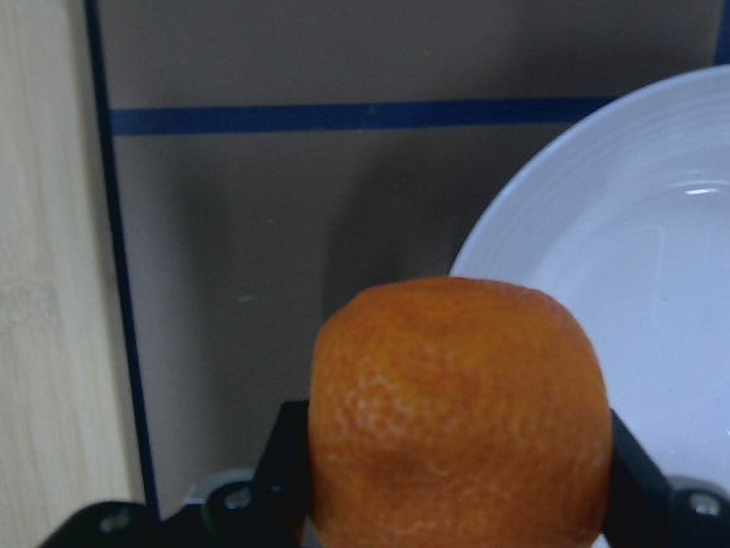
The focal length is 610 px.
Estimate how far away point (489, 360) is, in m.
0.123
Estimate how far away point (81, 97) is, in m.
0.211
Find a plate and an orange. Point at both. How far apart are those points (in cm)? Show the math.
Plate: pixel (675, 275), depth ≈ 25.2 cm
Orange: pixel (455, 415), depth ≈ 11.5 cm
Offset across the image ≈ 10.7 cm
Depth offset = 25.2 - 11.5 = 13.7 cm
Total distance = √(offset across the image² + depth offset²) = √(10.7² + 13.7²) = 17.4 cm
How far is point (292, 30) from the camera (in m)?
0.217
